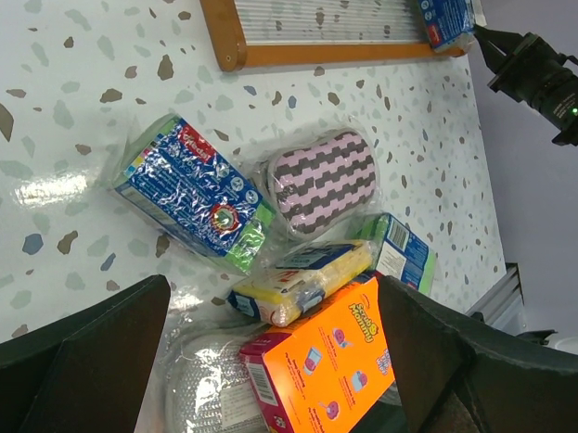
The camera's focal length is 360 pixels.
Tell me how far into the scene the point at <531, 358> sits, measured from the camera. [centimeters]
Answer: 6.4cm
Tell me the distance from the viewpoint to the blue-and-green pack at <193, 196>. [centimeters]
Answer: 26.9cm
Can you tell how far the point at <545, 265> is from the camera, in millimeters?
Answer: 740mm
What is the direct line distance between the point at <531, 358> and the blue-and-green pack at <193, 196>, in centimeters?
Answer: 23.8cm
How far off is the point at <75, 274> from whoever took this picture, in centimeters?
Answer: 28.2cm
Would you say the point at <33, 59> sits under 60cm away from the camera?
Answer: yes
